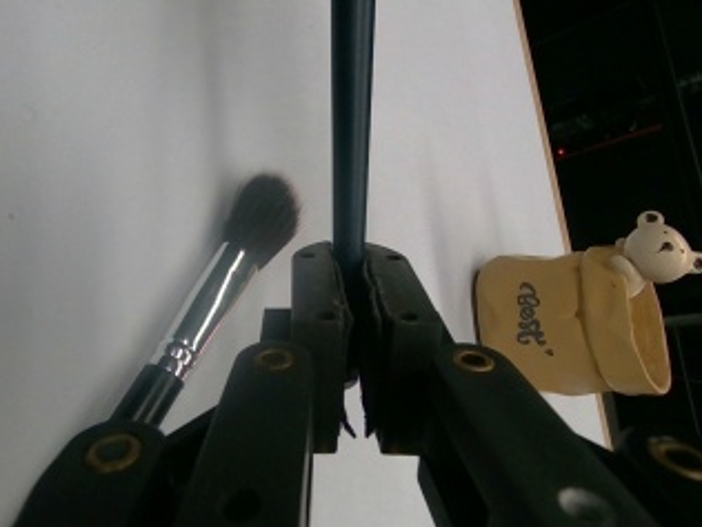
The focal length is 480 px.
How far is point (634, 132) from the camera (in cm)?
173.3
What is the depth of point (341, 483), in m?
0.18
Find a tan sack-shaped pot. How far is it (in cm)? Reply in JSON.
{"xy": [576, 332], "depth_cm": 23.2}
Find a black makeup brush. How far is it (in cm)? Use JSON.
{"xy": [263, 216], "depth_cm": 16.4}
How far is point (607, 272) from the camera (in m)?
0.23
